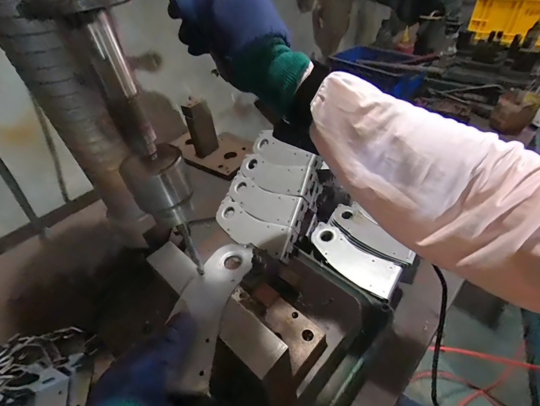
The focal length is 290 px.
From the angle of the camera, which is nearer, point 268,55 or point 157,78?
point 268,55

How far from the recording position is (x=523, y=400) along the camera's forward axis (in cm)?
95.0

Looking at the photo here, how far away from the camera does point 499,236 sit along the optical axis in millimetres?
228

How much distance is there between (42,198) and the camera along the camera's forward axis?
1050mm

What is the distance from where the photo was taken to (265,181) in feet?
1.954

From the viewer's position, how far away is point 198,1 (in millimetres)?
258

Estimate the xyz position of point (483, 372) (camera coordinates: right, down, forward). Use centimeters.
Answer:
(75.3, 59.8, 103.2)

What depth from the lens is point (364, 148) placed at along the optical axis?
275 mm

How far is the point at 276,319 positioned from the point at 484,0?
1.645 metres

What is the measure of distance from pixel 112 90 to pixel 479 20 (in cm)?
178.4

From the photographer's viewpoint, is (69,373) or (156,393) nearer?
(156,393)

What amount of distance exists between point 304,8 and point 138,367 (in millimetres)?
2140

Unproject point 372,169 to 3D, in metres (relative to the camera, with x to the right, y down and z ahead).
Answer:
(0.097, -0.032, 0.278)

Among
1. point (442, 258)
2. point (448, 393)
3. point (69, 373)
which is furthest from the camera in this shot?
point (448, 393)

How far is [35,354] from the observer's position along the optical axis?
41.0 cm

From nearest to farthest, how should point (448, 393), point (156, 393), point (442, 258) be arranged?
point (156, 393)
point (442, 258)
point (448, 393)

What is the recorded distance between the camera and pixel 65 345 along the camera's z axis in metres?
0.439

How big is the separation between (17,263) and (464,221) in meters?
0.828

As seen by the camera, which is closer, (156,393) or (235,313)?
(156,393)

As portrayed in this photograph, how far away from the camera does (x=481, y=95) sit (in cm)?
96.4

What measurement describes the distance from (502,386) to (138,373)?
1.265 m

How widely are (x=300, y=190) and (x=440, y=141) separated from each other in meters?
0.309

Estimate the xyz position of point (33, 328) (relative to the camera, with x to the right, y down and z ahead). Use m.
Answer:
(-0.476, 0.252, 0.586)
